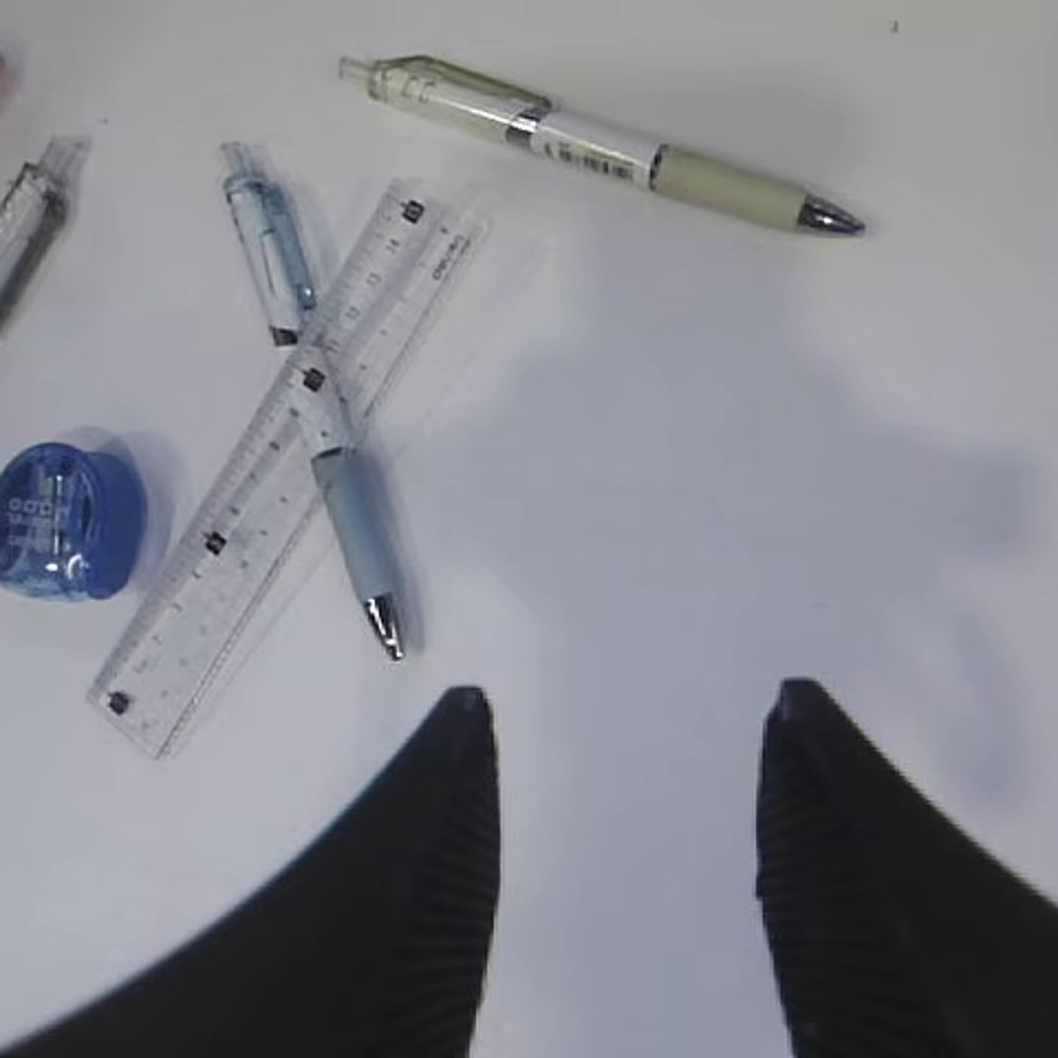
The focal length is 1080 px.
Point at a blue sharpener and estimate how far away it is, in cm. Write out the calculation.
Position in the image: (65, 512)
Endpoints: (47, 598), (78, 451)
Span in pixels = sqrt((78 - 47)**2 + (598 - 451)**2) = 150 px
Real span ~ 3.8 cm
Distance = focal length * real span / span in pixels = 1080 * 3.8 / 150 = 27.4 cm
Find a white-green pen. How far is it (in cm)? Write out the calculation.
Position in the image: (437, 89)
Endpoints: (344, 60), (860, 232)
Span in pixels = sqrt((860 - 344)**2 + (232 - 60)**2) = 544 px
Real span ~ 14.9 cm
Distance = focal length * real span / span in pixels = 1080 * 14.9 / 544 = 29.6 cm
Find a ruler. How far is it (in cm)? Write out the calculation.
Position in the image: (153, 684)
Endpoints: (126, 732), (440, 206)
Span in pixels = sqrt((440 - 126)**2 + (732 - 206)**2) = 613 px
Real span ~ 16.1 cm
Distance = focal length * real span / span in pixels = 1080 * 16.1 / 613 = 28.4 cm
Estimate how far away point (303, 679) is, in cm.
27.9
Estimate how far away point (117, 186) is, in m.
0.31
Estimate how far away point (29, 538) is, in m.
0.28
